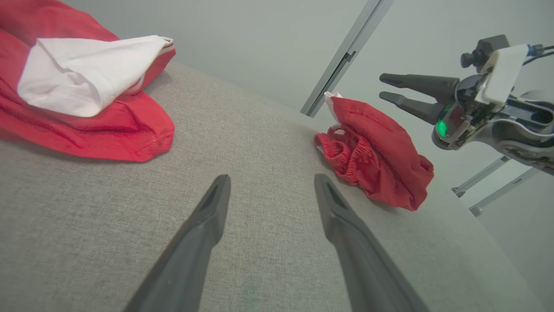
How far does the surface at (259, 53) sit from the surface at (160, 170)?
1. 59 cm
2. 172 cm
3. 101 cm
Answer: 1. 59 cm
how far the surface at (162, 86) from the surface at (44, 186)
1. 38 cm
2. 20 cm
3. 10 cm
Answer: 2. 20 cm
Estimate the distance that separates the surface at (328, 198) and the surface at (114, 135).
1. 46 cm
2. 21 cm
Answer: 2. 21 cm
